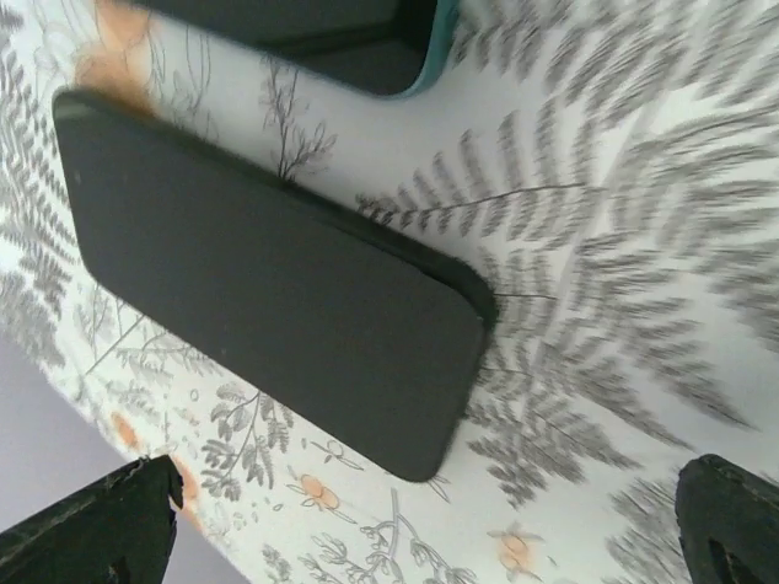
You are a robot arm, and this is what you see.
Operator: If we only count the gripper's forward direction, how far is the teal-rimmed case at x=383, y=55 from the fingertips? (in cm) Answer in JSON.
Robot: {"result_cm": 3.7}
Operator: If we only count the gripper's forward direction, how far is the black phone at x=266, y=314 from the fingertips? (in cm) Answer in JSON.
Robot: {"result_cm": 6.5}
Operator: How far laterally do the gripper fingers have to travel to be aligned with the black phone at x=266, y=314? (in cm) Answer in JSON. Count right as positive.
Robot: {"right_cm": -4.6}
Operator: Would you say the end effector should go up or down, in its camera view, to point directly at the teal-rimmed case at x=383, y=55? Answer in JSON.
Robot: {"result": "up"}
Operator: Estimate how far the teal-rimmed case at x=383, y=55 sits to the left or right of the gripper tips. (in cm) Answer in JSON. Positive means right.
Robot: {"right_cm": -0.8}
